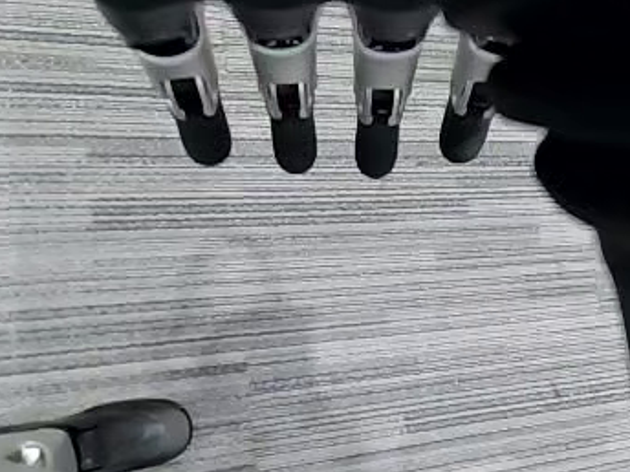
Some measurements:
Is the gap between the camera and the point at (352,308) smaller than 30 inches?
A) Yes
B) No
A
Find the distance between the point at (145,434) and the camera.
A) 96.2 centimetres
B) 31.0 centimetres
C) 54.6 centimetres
C
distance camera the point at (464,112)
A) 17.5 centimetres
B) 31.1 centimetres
A
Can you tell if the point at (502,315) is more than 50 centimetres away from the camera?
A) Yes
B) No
A
